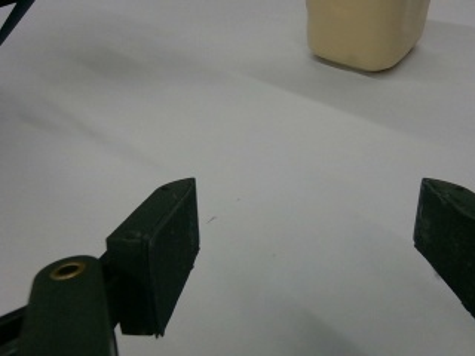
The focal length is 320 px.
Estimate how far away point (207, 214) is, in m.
0.183
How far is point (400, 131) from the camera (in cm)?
21.8
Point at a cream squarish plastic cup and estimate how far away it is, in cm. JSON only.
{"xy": [362, 31], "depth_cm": 23.9}
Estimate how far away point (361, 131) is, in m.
0.221
